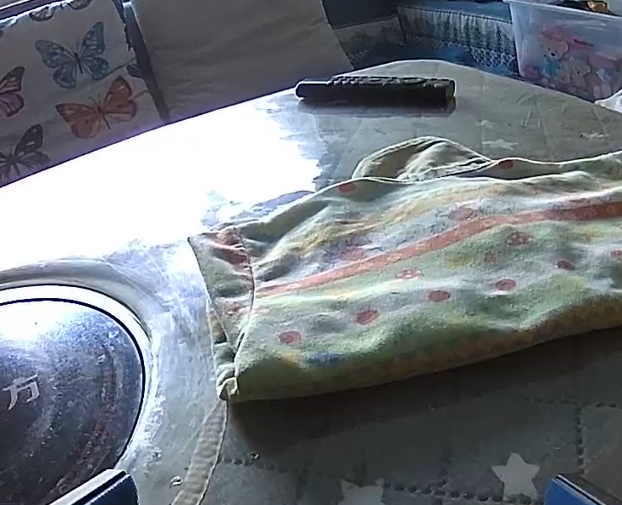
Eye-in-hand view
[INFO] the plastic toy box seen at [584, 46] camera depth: 1443 mm
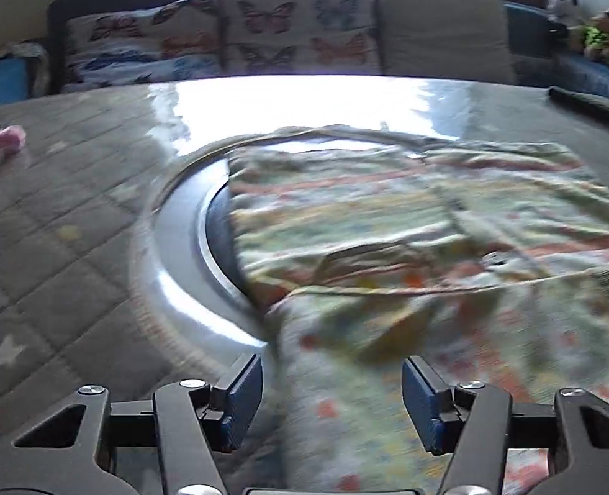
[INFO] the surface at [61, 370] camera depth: 198 mm
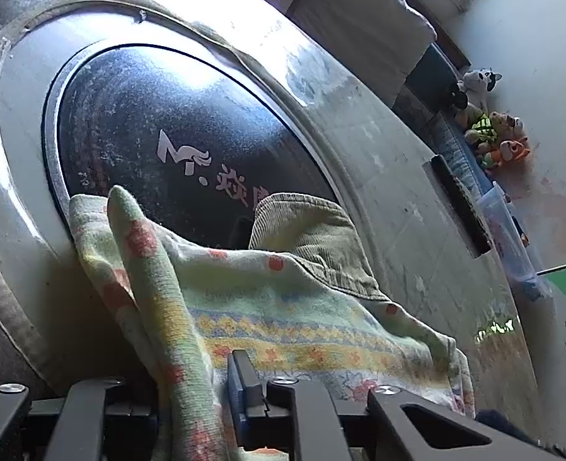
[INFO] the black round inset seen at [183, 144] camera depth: 256 mm
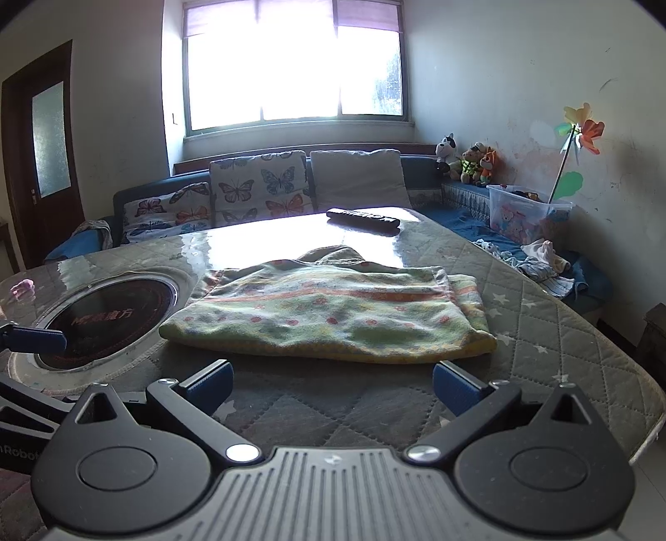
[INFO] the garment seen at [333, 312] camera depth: 288 mm
